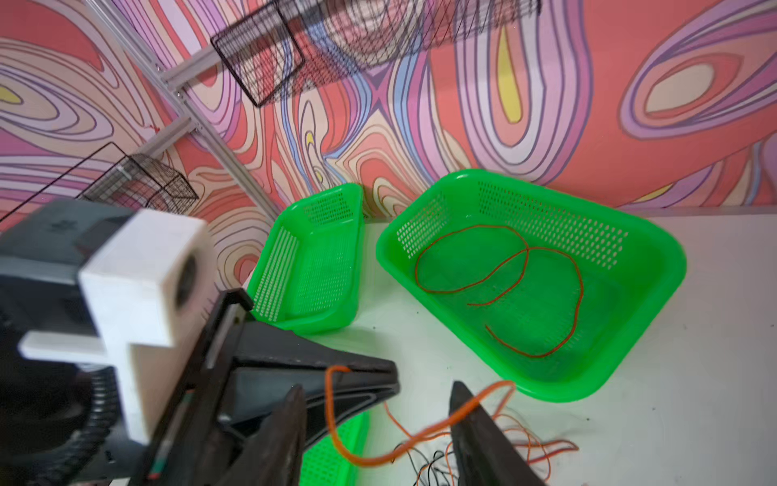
best vertical move in the frame to get closer to the green perforated plastic tray at (327, 470): down
Vertical direction in the photo, the green basket at (629, 258) to the green perforated plastic tray at (327, 470): down.
Which way the green basket at (629, 258) moves to reach the green perforated plastic tray at (327, 470), left or right in the image: left.
